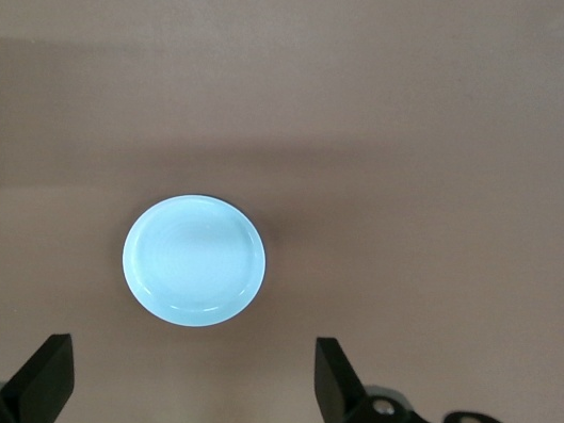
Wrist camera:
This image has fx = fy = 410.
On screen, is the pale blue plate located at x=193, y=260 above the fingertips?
Yes.
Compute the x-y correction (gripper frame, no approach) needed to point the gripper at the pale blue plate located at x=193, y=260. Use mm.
In the gripper frame, pointing the fingers straight at the pale blue plate located at x=193, y=260 calls for a shift of 29 millimetres to the left and 71 millimetres down.
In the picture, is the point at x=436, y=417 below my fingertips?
Yes.
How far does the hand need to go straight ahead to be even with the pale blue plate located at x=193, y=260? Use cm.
The pale blue plate located at x=193, y=260 is 38.9 centimetres ahead.
